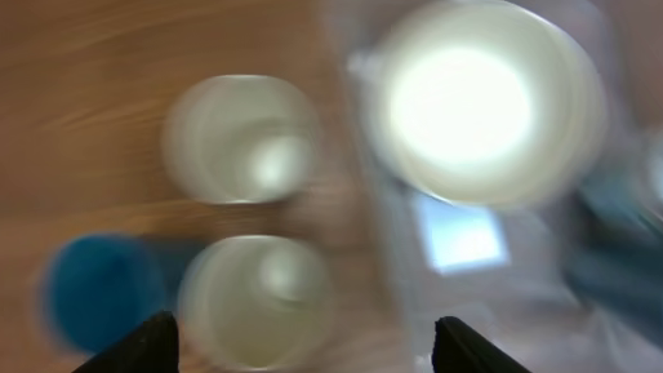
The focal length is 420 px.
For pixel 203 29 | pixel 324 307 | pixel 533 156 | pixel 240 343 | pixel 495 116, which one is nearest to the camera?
pixel 240 343

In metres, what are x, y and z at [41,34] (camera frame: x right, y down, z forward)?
(-0.359, -0.189, 0.495)

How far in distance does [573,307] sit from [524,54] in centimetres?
24.5

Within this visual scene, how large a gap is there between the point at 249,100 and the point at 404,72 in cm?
14.1

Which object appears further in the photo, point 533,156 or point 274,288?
point 274,288

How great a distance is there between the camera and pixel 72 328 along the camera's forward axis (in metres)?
0.304

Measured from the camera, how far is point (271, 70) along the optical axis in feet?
1.517

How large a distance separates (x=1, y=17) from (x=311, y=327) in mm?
539

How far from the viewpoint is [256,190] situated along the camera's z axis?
0.455 m

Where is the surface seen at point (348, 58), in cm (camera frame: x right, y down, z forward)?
(1.8, -13.8, 45.4)

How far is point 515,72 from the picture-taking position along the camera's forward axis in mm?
390

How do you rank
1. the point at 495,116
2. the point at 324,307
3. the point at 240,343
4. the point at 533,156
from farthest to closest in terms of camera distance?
the point at 324,307, the point at 495,116, the point at 533,156, the point at 240,343

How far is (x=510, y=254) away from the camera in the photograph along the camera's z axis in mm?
423

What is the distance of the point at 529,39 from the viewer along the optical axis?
0.356 m

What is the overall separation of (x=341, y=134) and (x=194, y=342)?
0.277 meters

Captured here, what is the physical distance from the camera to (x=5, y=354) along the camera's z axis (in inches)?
18.59

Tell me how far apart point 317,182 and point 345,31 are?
0.550 feet

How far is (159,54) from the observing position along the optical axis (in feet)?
1.566

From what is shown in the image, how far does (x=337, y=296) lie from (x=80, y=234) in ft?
1.004

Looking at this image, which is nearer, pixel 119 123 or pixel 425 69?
pixel 425 69

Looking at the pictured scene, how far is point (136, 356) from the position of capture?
0.071 m

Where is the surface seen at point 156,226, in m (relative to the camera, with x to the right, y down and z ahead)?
(-0.198, 0.045, 0.464)

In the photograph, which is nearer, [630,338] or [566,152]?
[566,152]
